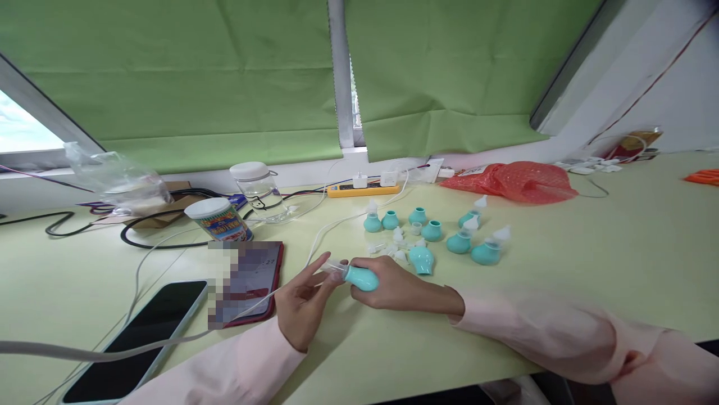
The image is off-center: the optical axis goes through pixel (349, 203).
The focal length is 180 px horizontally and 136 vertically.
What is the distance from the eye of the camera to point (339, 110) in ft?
1.782

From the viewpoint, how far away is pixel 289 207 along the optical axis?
19.50 inches

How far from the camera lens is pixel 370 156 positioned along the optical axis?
0.579 m

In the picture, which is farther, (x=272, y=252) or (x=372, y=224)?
(x=372, y=224)

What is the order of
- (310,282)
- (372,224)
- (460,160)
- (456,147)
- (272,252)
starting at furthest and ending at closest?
(460,160)
(456,147)
(372,224)
(272,252)
(310,282)

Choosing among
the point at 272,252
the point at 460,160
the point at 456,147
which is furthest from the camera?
the point at 460,160

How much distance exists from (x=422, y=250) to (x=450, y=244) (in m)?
0.065

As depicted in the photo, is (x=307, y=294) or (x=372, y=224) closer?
(x=307, y=294)

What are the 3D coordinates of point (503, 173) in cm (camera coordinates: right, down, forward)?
(38.1, -9.9, 44.2)

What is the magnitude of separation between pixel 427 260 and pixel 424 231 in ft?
0.278

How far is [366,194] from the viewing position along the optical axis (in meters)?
0.537

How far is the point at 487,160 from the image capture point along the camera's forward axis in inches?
25.44

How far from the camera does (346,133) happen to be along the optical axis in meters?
0.587

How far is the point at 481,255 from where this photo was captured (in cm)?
29.4

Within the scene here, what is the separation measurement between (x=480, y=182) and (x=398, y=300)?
19.53 inches

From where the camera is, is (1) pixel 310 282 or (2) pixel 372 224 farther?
(2) pixel 372 224

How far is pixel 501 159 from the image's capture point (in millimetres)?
643

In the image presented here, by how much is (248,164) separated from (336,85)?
1.303 feet

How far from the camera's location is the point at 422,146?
55.1cm

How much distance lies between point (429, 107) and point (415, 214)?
397 mm

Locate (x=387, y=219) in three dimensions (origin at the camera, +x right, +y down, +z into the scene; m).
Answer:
(0.082, 0.046, 0.383)

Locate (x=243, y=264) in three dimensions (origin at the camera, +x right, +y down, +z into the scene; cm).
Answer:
(-19.3, 14.7, 32.3)

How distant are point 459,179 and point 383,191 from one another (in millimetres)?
242
